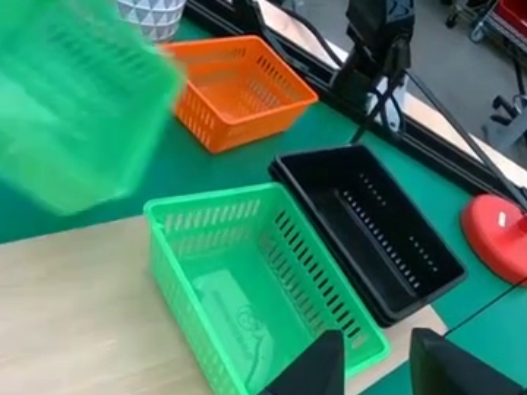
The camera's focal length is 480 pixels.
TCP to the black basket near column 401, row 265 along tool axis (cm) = 31
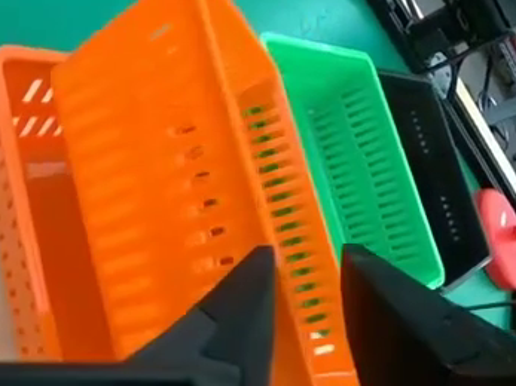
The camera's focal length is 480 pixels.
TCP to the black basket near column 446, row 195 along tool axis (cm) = 30
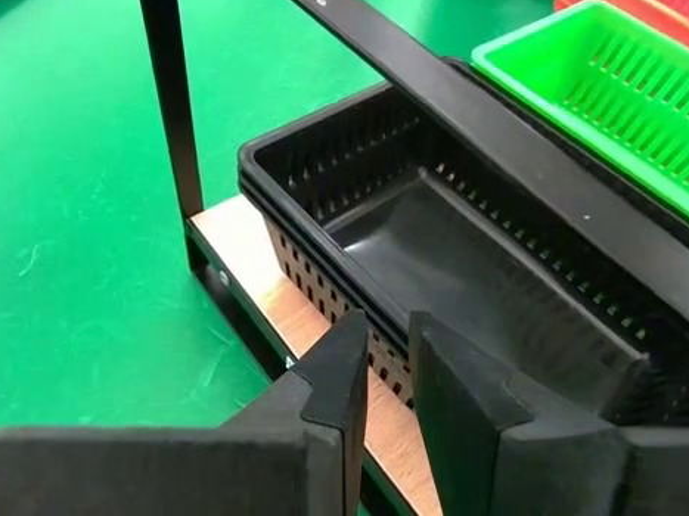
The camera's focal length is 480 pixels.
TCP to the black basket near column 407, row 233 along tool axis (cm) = 10
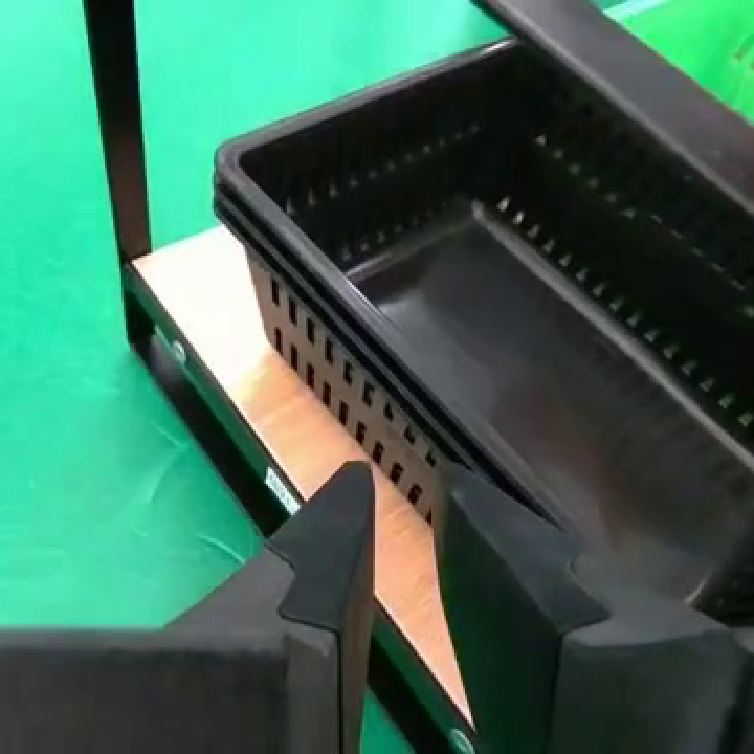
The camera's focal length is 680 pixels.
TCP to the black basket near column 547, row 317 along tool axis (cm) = 10
